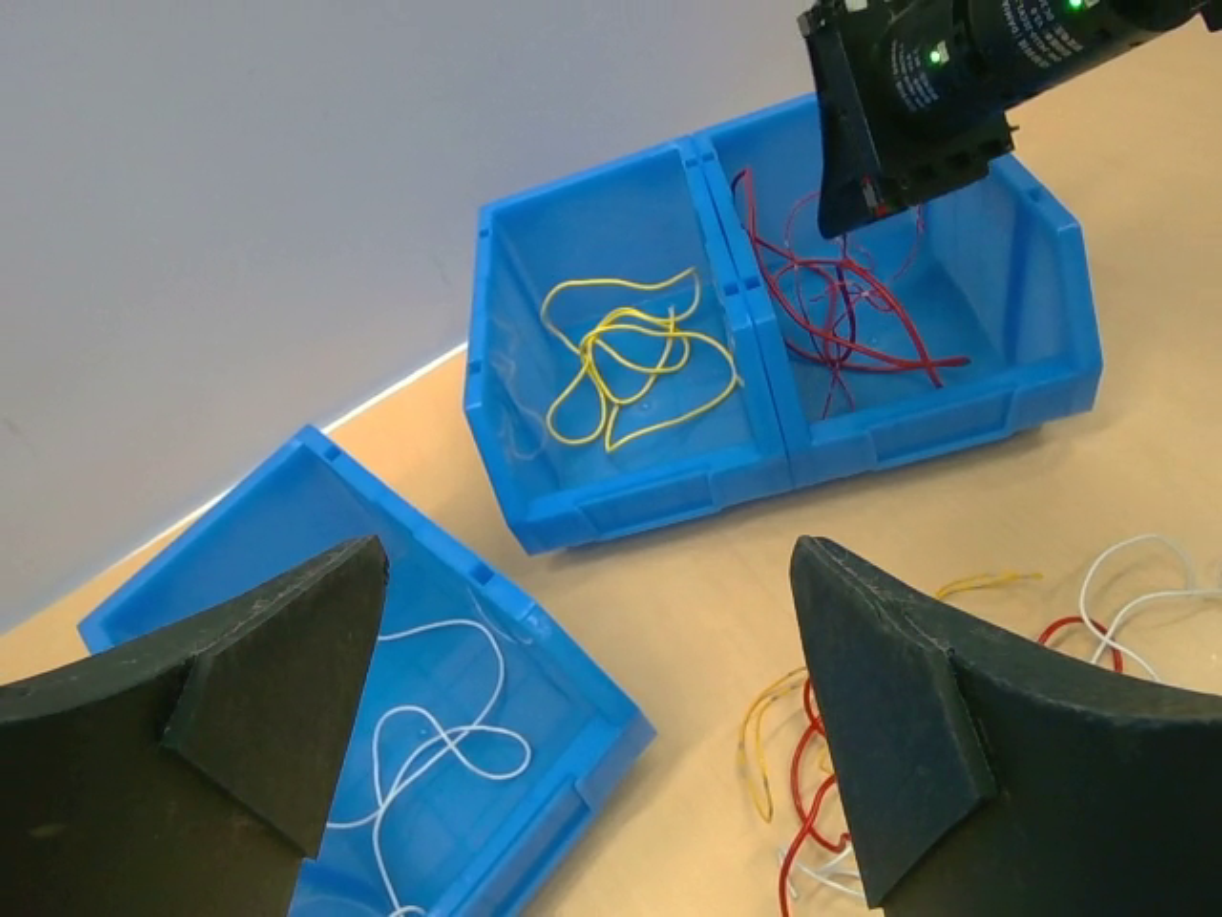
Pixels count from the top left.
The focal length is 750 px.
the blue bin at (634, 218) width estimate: 14.7 centimeters.
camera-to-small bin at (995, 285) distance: 41.4 centimeters.
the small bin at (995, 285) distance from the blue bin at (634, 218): 23.2 centimeters.
